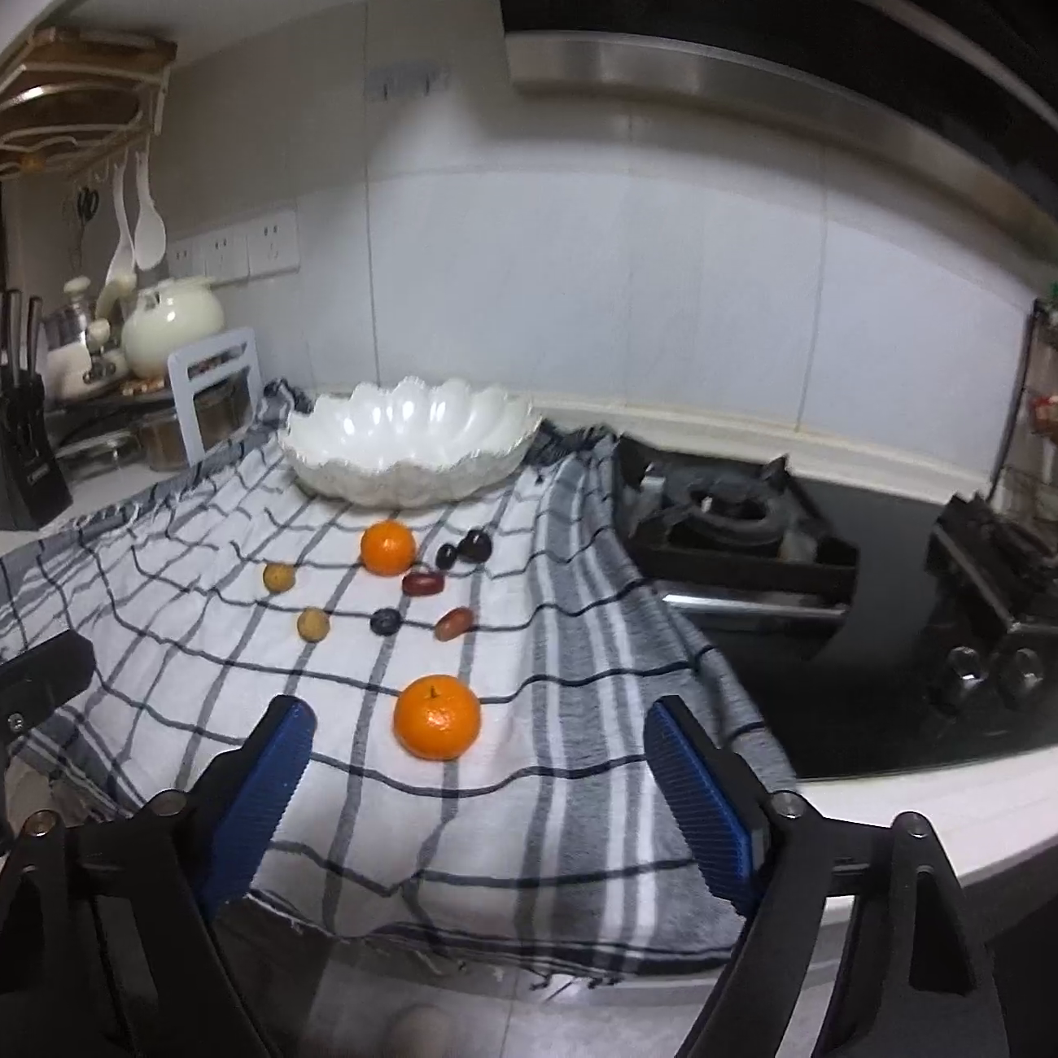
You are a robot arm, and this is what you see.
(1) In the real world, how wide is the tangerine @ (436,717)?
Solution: 4.6 centimetres.
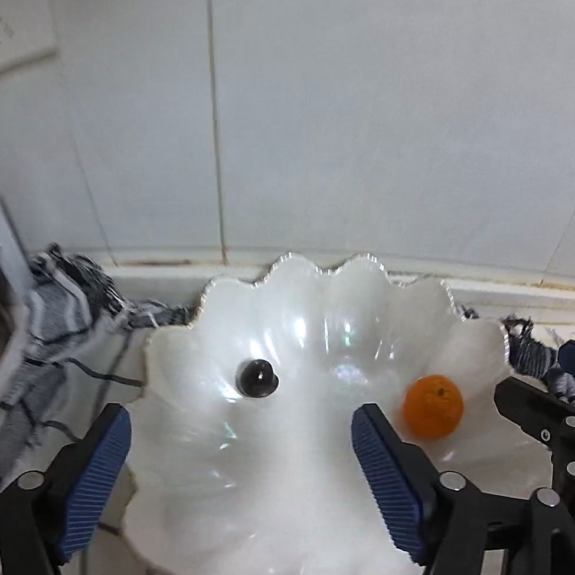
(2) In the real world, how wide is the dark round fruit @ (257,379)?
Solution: 3.0 centimetres.
